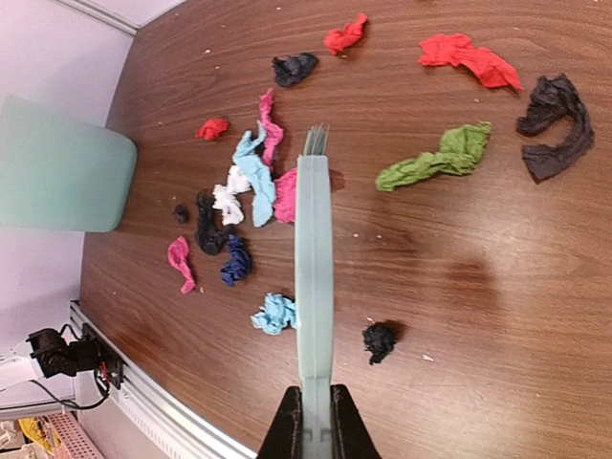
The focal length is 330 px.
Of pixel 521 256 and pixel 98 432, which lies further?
pixel 98 432

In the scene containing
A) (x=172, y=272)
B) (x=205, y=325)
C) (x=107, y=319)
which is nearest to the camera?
(x=205, y=325)

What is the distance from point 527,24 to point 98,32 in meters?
0.869

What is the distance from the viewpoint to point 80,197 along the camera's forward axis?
16.96 inches

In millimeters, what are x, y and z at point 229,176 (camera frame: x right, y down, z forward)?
(-95, -59, 366)

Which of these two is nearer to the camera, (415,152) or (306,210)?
(306,210)

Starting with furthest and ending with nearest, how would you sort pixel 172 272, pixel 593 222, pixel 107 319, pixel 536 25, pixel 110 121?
pixel 110 121 → pixel 107 319 → pixel 172 272 → pixel 536 25 → pixel 593 222

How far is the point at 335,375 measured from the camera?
11.15 inches

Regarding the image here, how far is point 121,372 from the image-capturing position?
48.6 centimetres

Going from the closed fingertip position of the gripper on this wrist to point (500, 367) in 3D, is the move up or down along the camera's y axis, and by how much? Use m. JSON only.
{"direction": "down", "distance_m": 0.057}

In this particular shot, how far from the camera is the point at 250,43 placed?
1.292ft

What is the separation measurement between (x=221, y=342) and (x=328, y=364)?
0.316m

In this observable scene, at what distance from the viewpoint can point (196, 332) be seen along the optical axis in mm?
386

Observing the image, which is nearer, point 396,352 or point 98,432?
point 396,352

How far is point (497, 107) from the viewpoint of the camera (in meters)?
0.231

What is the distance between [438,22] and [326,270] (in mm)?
305

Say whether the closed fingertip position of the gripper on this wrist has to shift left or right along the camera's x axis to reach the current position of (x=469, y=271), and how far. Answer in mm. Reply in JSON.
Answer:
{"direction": "right", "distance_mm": 124}

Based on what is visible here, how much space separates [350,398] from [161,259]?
42.5cm

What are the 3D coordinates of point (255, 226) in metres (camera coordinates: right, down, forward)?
(-0.060, -0.001, 0.350)

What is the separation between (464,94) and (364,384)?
0.274m

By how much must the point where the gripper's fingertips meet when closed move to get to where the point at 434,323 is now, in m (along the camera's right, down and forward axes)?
(0.100, 0.024, 0.152)

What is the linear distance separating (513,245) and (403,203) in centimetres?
10.0

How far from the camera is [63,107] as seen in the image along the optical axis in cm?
56.6

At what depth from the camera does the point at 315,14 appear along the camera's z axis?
34.2 cm

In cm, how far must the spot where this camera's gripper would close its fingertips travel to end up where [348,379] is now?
20.6

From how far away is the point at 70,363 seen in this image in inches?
17.21

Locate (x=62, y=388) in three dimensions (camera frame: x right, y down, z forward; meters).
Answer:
(-0.665, 0.433, 0.616)
